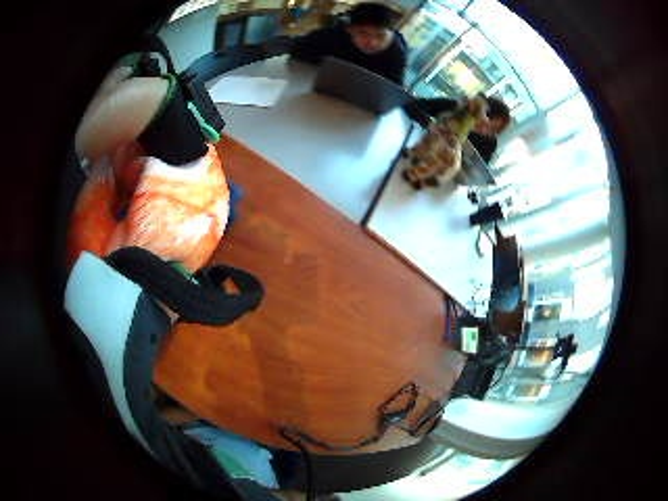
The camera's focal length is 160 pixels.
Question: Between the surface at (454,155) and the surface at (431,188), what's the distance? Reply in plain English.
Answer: Roughly 0.200 metres.

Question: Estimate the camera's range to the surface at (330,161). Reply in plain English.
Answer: 0.386 metres or so.

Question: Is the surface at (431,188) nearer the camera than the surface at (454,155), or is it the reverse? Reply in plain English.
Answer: Closer: the surface at (454,155)

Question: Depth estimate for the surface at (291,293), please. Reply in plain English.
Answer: Depth: 0.283 metres.

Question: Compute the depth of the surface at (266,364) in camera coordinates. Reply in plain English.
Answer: Roughly 0.232 metres.

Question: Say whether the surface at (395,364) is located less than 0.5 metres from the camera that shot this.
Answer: yes

